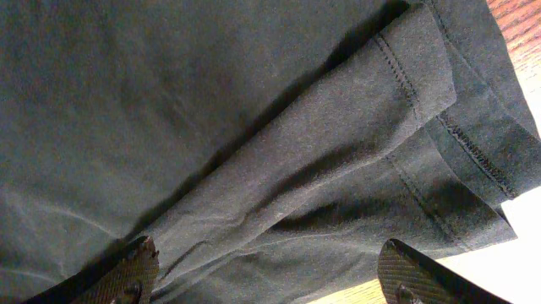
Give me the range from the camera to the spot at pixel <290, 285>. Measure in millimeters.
roughly 199 mm
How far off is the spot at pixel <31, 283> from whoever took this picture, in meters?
roughly 0.262 m
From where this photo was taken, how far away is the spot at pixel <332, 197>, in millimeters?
roughly 172 mm
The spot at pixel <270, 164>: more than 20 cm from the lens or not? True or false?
false
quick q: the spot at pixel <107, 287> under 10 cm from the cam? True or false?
true
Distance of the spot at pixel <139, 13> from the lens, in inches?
roughly 6.4 in
